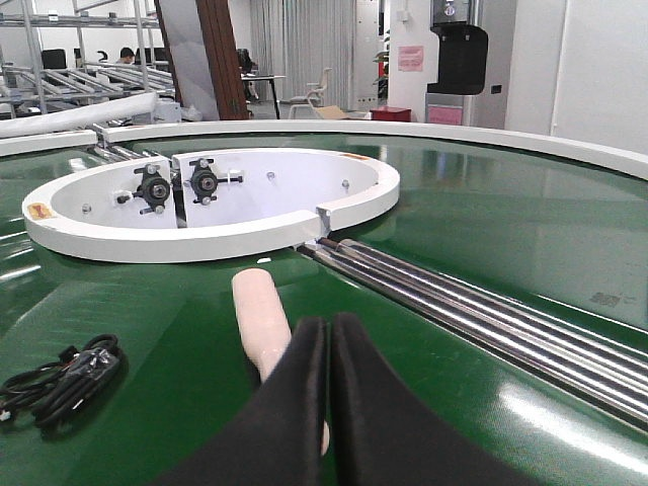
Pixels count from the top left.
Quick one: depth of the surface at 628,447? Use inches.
13.3 in
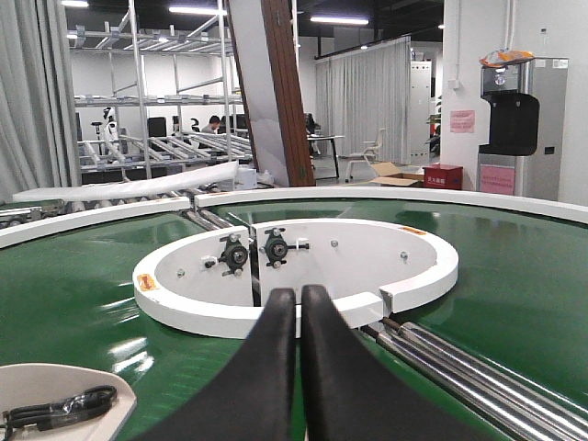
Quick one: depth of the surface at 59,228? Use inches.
51.9 in
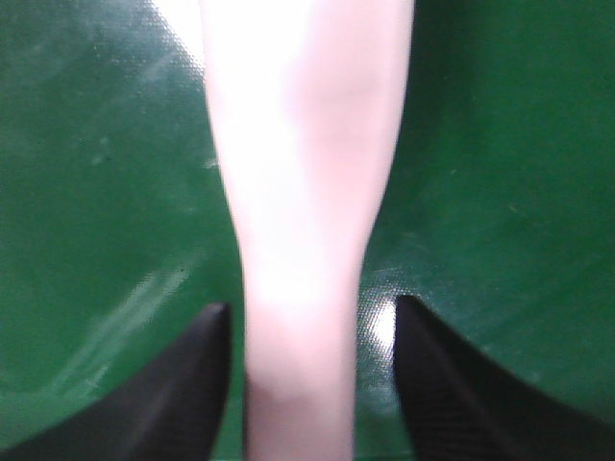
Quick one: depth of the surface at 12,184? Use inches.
6.6 in
